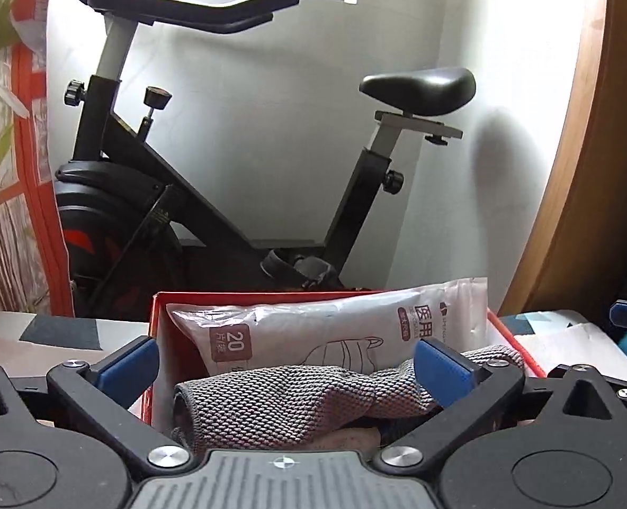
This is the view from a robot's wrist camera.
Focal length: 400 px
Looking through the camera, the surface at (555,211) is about 58.8 cm away.
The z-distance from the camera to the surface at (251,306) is 31.5 cm.
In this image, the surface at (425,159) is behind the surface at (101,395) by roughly 102.0 cm.
